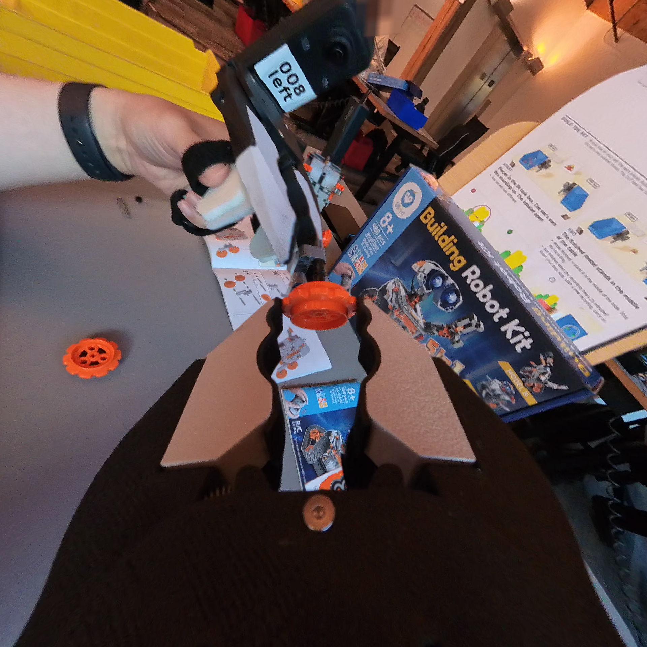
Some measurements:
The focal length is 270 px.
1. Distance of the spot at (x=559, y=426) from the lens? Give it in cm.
164.9 cm, roughly.
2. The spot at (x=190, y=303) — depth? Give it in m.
0.337 m from the camera.
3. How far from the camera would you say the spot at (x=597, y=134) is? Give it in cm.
Its depth is about 34.3 cm.
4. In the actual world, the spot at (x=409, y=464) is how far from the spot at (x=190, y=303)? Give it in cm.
33.5 cm
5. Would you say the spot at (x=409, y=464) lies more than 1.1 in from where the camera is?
Yes
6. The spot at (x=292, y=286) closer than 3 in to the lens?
No
